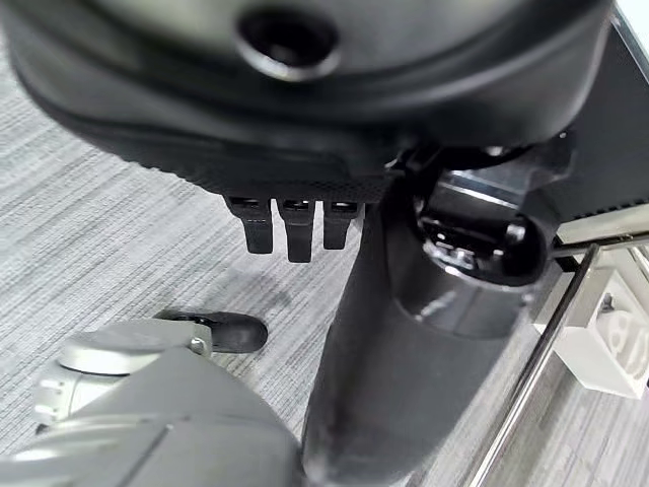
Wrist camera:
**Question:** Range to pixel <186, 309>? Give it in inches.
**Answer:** 22.8 inches.

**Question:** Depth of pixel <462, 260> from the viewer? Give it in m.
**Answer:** 0.068 metres.

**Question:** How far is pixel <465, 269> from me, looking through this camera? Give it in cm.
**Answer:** 6.6 centimetres.

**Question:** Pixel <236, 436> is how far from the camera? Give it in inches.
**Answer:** 7.5 inches.

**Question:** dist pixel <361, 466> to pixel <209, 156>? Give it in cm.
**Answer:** 10.2 centimetres.

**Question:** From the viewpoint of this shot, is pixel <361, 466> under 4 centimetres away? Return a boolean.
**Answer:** False

